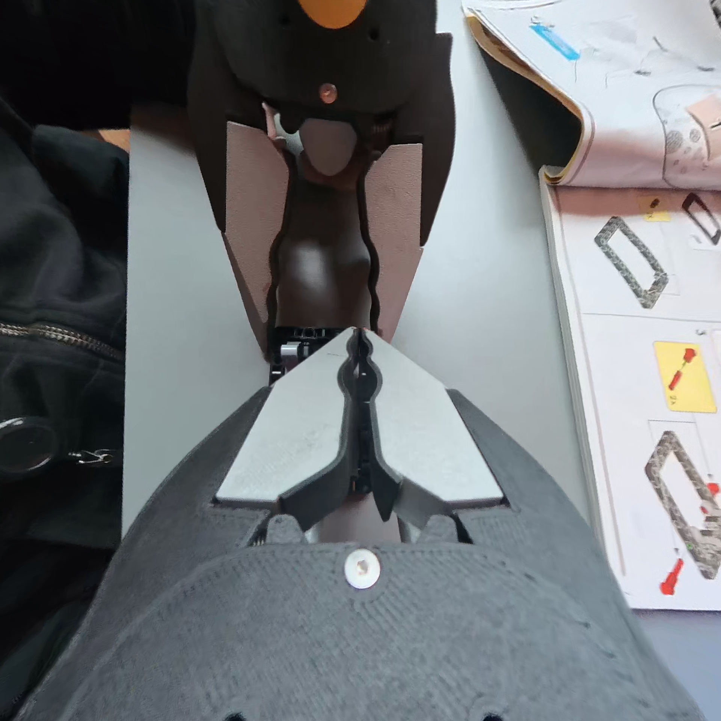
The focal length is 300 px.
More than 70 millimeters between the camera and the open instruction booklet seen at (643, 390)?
yes

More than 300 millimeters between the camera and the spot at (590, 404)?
no

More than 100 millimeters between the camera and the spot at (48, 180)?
yes

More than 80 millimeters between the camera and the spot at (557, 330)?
yes

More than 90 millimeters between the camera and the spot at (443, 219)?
yes

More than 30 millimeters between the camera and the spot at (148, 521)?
yes

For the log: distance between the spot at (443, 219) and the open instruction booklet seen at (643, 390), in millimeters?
160 millimeters

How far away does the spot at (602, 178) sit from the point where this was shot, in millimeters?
196 millimeters

